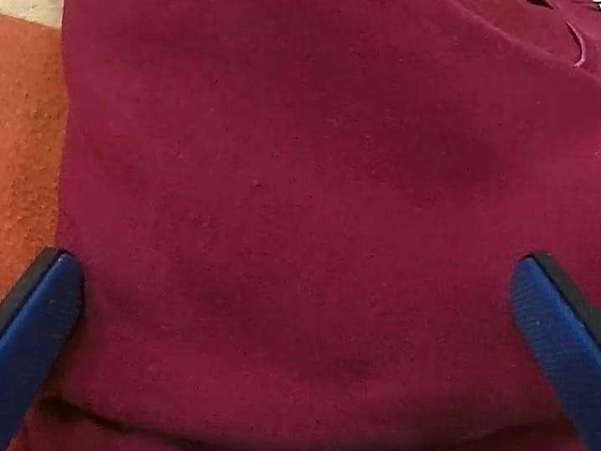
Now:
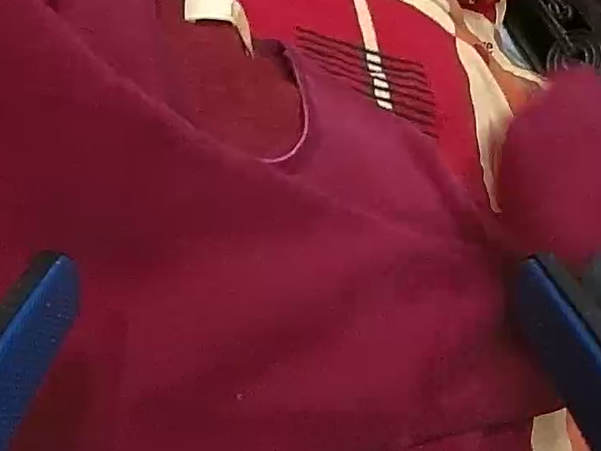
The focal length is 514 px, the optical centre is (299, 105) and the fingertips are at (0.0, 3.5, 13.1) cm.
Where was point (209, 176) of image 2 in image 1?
[533, 82]
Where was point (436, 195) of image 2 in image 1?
out of view
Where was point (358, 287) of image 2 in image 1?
out of view
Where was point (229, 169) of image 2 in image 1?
[549, 71]
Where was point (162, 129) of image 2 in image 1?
[481, 42]
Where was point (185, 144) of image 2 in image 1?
[506, 52]
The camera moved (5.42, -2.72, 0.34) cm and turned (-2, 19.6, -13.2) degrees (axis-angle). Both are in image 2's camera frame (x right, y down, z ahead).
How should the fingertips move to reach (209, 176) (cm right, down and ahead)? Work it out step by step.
In image 1: (533, 82)
Lens distortion: too large to triangulate
Estimated depth ≈ 17.2 cm
Right of the camera = (x - centre x) * depth / focal length = (209 - 299) * 17.2 / 514 = -3.0 cm
Down from the camera = (y - centre y) * depth / focal length = (176 - 105) * 17.2 / 514 = 2.4 cm
Offset = (right, down, depth) - fingertips = (-3.0, 2.4, 17.2) - (0.0, 3.5, 13.1) = (-3.0, -1.1, 4.1) cm
Between the fingers? no
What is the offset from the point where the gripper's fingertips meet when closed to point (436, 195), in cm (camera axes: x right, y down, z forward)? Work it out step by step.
In image 1: out of view, so can't triangulate
Estimated depth ≈ 27.8 cm
Right of the camera ≈ 7.7 cm
Down from the camera ≈ 5.0 cm
Offset = (right, down, depth) - fingertips = (7.7, 5.0, 27.8) - (0.0, 3.5, 13.1) = (7.7, 1.5, 14.7) cm
Between the fingers? no
